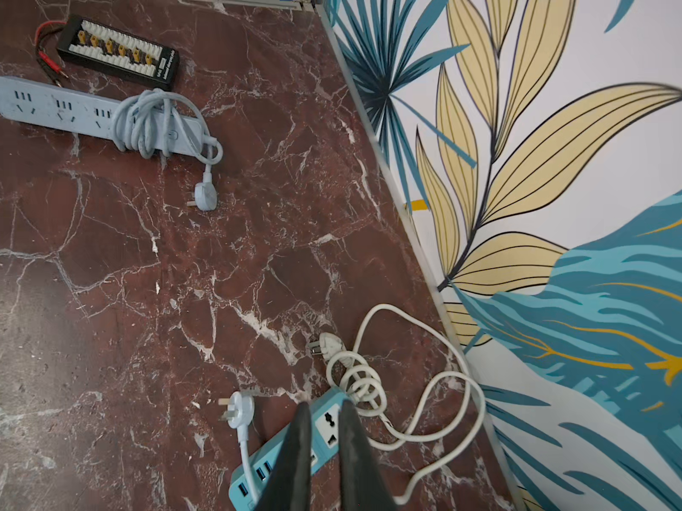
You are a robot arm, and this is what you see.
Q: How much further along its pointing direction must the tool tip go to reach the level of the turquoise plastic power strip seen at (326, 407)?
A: Approximately 167 mm.
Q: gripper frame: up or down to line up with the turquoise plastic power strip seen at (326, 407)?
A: Down.
